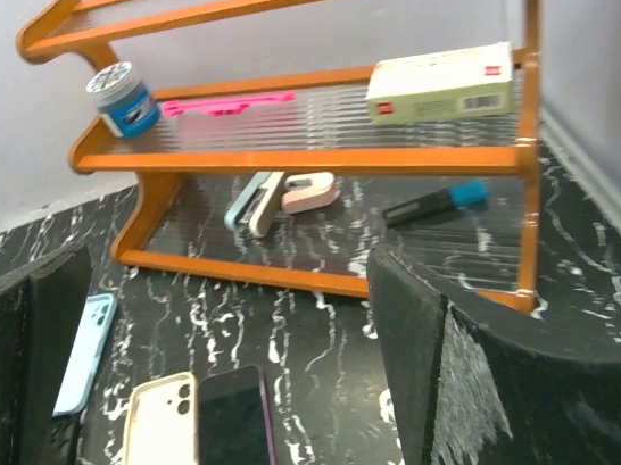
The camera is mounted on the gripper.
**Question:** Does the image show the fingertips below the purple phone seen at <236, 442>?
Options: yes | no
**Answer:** no

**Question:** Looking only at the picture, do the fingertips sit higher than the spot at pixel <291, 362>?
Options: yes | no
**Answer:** yes

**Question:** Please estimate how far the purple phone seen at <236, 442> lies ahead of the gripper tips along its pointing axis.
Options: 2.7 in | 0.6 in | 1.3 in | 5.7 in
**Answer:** 1.3 in

